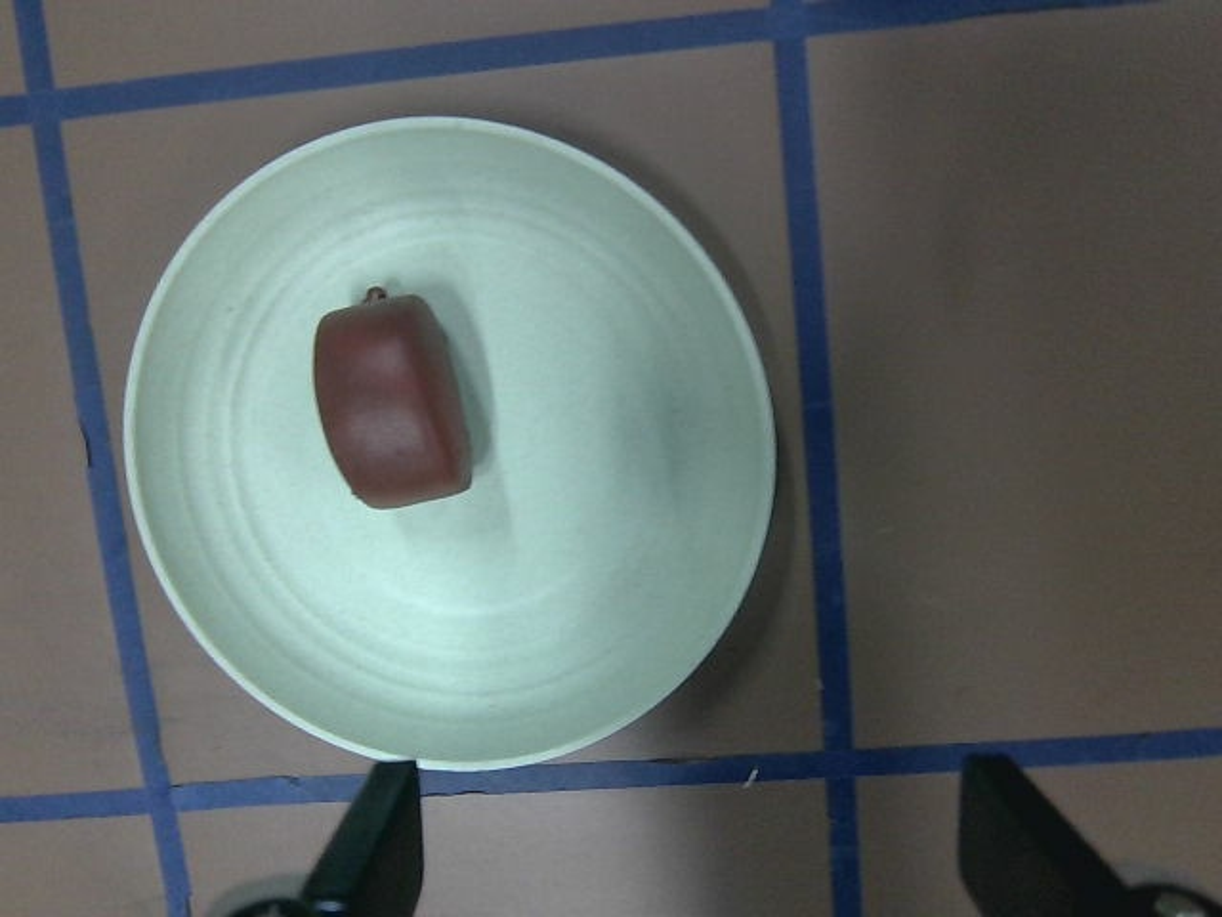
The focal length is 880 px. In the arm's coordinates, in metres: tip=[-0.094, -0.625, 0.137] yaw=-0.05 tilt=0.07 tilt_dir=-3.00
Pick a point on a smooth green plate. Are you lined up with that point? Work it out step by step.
Smooth green plate: pixel (493, 625)
Going straight down, the gripper lands at: (680, 597)
Gap right in the image: about -0.063 m
Gap up in the image: about -0.013 m
Image right, in the arm's axes = (cos(yaw), sin(yaw)) = (cos(-0.05), sin(-0.05)) = (0.999, -0.050)
Image up, in the arm's axes = (-sin(yaw), cos(yaw)) = (0.050, 0.999)
Move = gap right * image right + gap up * image up = -0.063 * (0.999, -0.050) + (-0.013) * (0.050, 0.999) = (-0.064, -0.010) m
Goal = tip + move = (-0.094, -0.625) + (-0.064, -0.010) = (-0.158, -0.635) m
Distance to move = sqrt((-0.064)^2 + (-0.010)^2) = 0.065 m
Lined up (within 0.02 m)? 0.065 >= 0.02, so no
